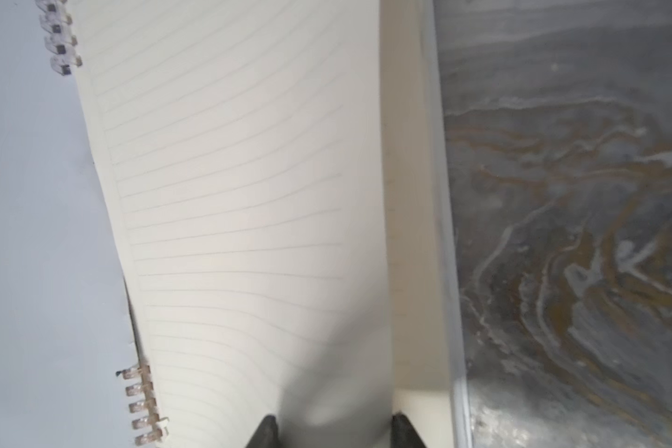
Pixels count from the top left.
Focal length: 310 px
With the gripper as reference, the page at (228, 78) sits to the left.
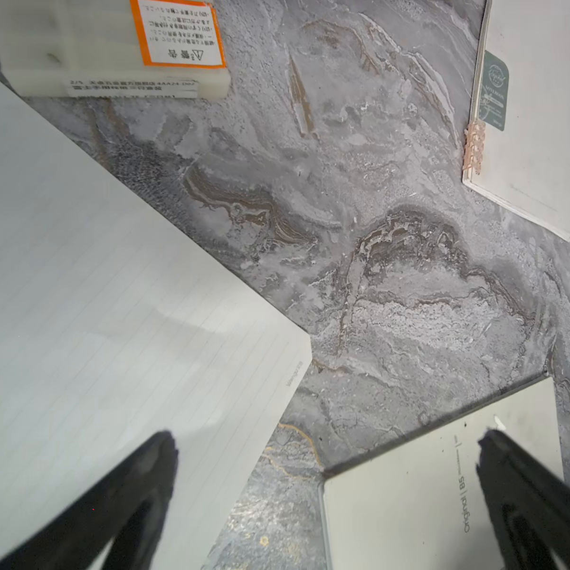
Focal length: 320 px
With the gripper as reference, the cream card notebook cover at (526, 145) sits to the right.
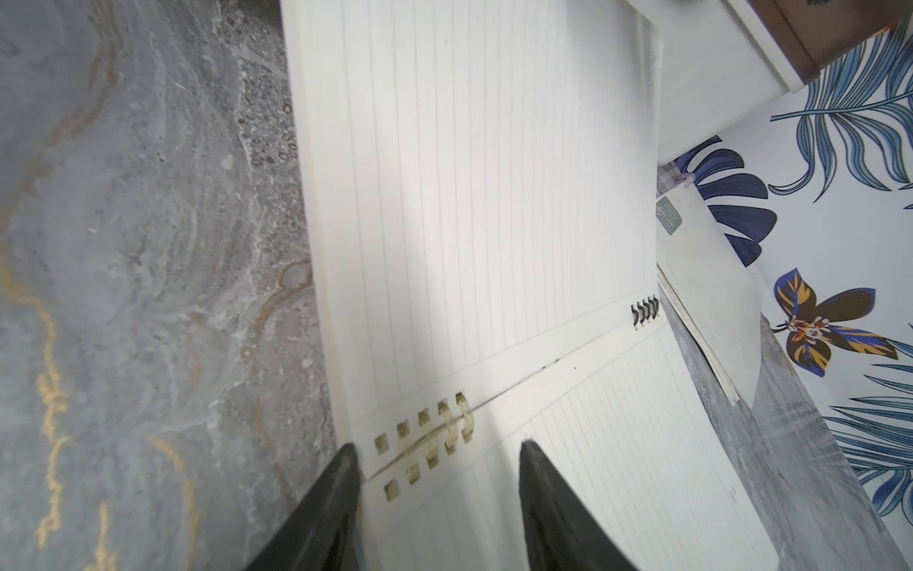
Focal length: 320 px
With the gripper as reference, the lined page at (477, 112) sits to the right.
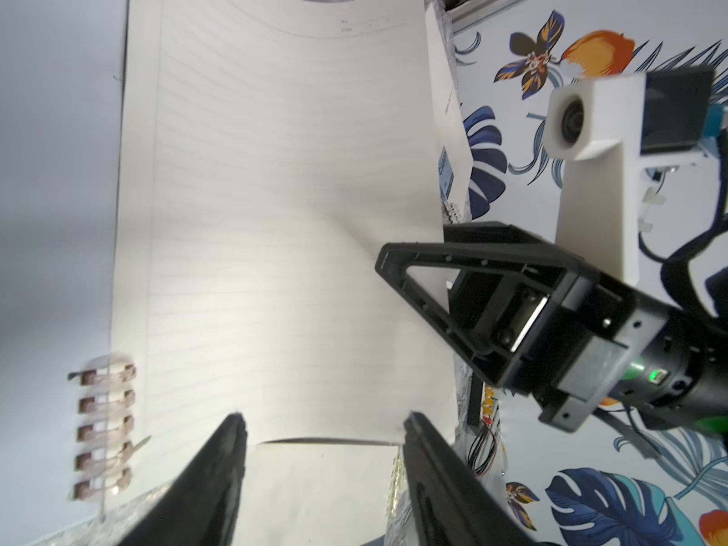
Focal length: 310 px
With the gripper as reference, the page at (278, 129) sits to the left.
